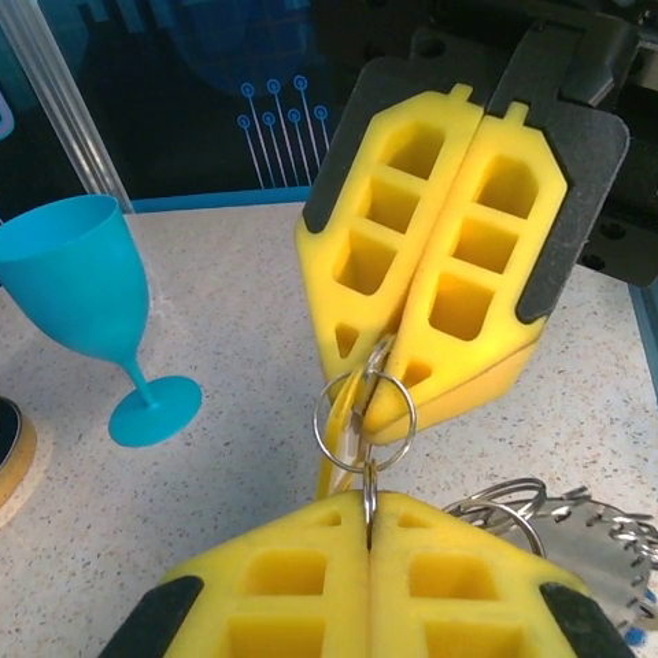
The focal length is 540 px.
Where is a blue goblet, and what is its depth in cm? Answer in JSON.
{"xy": [66, 261], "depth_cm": 29.9}
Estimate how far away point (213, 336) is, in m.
0.489
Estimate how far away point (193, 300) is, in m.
0.544
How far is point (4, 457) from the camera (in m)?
0.381
